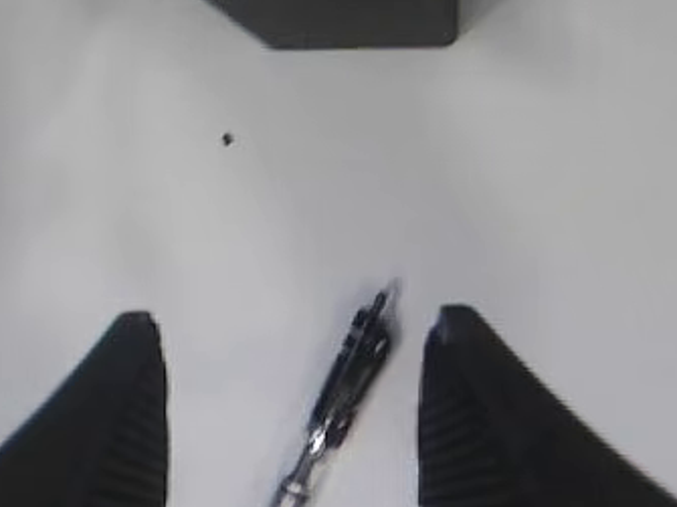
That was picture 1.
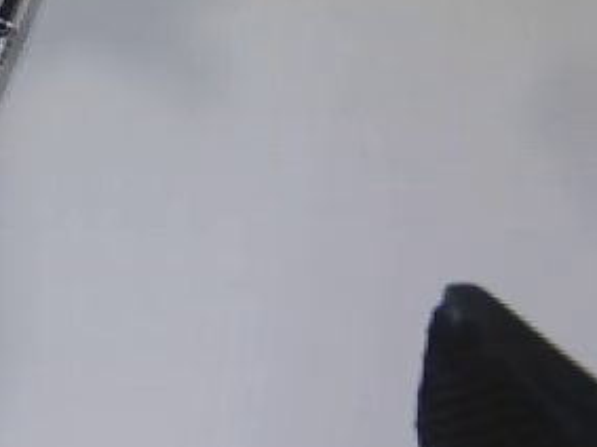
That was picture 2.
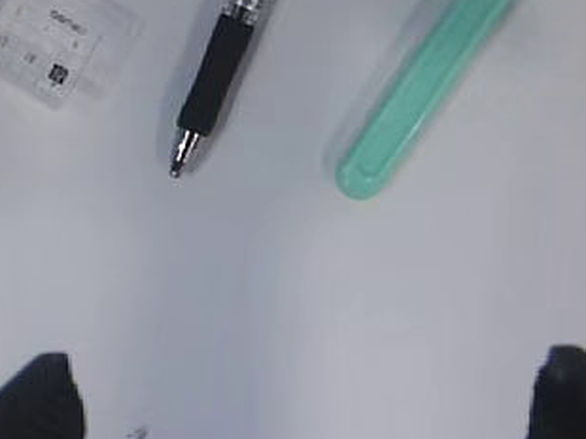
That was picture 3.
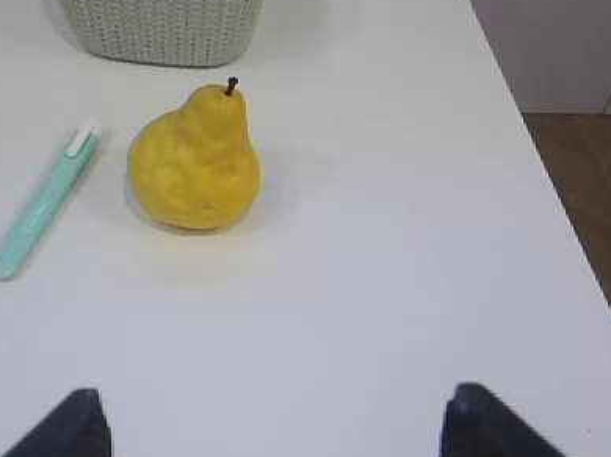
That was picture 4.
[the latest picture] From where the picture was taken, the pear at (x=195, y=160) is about 41 cm away.
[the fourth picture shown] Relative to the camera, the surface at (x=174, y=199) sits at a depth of 41 cm.
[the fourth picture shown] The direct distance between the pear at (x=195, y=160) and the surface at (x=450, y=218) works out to 17 cm.
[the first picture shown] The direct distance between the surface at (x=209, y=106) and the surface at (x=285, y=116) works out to 3 cm.
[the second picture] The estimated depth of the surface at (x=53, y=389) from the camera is 33 cm.
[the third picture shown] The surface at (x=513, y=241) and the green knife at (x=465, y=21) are 7 cm apart.
